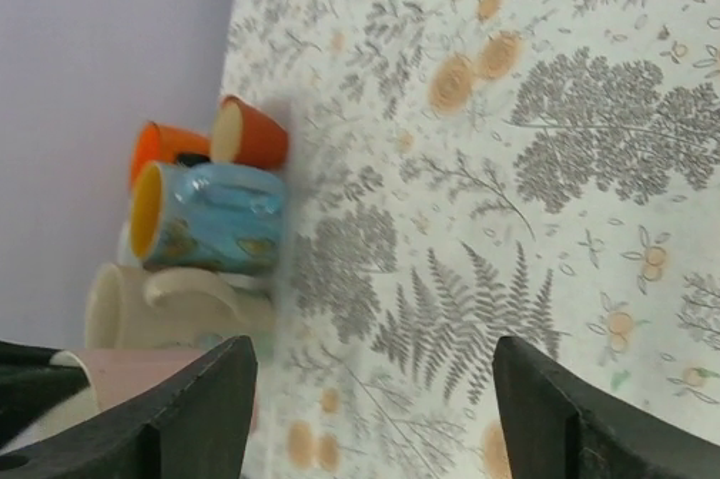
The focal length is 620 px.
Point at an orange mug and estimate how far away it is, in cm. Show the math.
Position in the image: (247, 133)
Edges: (212, 127), (287, 138)
Size in pixels = sqrt((287 - 212)^2 + (138 - 127)^2) = 76 px
True size: about 6.9 cm
Depth = focal length * true size / size in pixels = 620 * 6.9 / 76 = 56.3 cm
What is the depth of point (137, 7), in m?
0.687
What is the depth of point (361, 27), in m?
0.499
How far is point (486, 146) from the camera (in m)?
0.381
